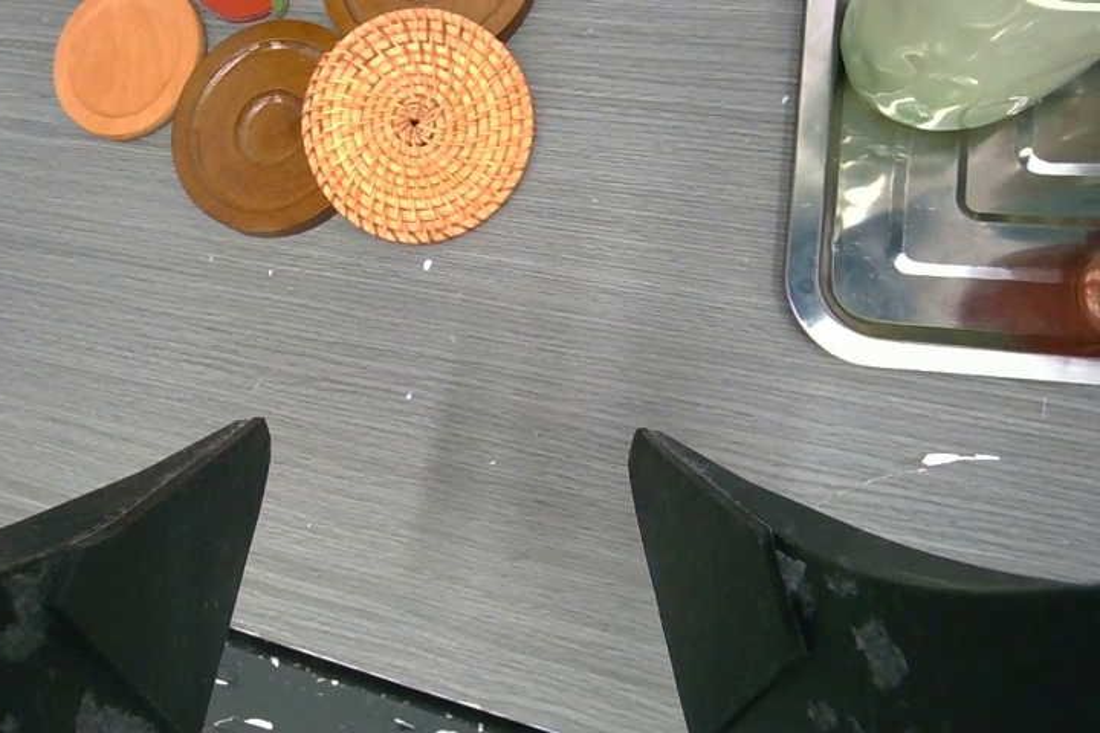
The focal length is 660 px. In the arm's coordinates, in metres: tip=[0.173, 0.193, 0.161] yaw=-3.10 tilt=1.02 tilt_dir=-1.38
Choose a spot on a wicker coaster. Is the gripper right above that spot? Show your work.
Wicker coaster: at (417, 103)
Spot straight below the gripper: (529, 447)
Gap right in the image ≈ -0.047 m
Gap up in the image ≈ 0.158 m
Image right, in the arm's axes = (cos(yaw), sin(yaw)) = (cos(-3.10), sin(-3.10)) = (-0.999, -0.042)
Image up, in the arm's axes = (-sin(yaw), cos(yaw)) = (0.042, -0.999)
Move = gap right × image right + gap up × image up = -0.047 × (-0.999, -0.042) + 0.158 × (0.042, -0.999) = (0.054, -0.156) m
Goal = tip + move = (0.173, 0.193) + (0.054, -0.156) = (0.227, 0.037) m
Distance to move = √(0.054² + (-0.156)²) = 0.165 m
Lined up (within 0.02 m)? 0.165 ≥ 0.02, so no
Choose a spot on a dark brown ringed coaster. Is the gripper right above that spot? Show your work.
Dark brown ringed coaster: at (248, 179)
Spot straight below the gripper: (529, 447)
Gap right in the image ≈ -0.137 m
Gap up in the image ≈ 0.133 m
Image right, in the arm's axes = (cos(yaw), sin(yaw)) = (cos(-3.10), sin(-3.10)) = (-0.999, -0.042)
Image up, in the arm's axes = (-sin(yaw), cos(yaw)) = (0.042, -0.999)
Move = gap right × image right + gap up × image up = -0.137 × (-0.999, -0.042) + 0.133 × (0.042, -0.999) = (0.142, -0.127) m
Goal = tip + move = (0.173, 0.193) + (0.142, -0.127) = (0.315, 0.066) m
Distance to move = √(0.142² + (-0.127)²) = 0.191 m
Lined up (within 0.02 m)? 0.191 ≥ 0.02, so no
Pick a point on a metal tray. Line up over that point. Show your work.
Metal tray: at (944, 220)
Spot straight below the gripper: (529, 447)
Gap right in the image ≈ 0.172 m
Gap up in the image ≈ 0.093 m
Image right, in the arm's axes = (cos(yaw), sin(yaw)) = (cos(-3.10), sin(-3.10)) = (-0.999, -0.042)
Image up, in the arm's axes = (-sin(yaw), cos(yaw)) = (0.042, -0.999)
Move = gap right × image right + gap up × image up = 0.172 × (-0.999, -0.042) + 0.093 × (0.042, -0.999) = (-0.168, -0.100) m
Goal = tip + move = (0.173, 0.193) + (-0.168, -0.100) = (0.005, 0.093) m
Distance to move = √((-0.168)² + (-0.100)²) = 0.196 m
Lined up before moving (within 0.02 m)? 0.196 ≥ 0.02, so no
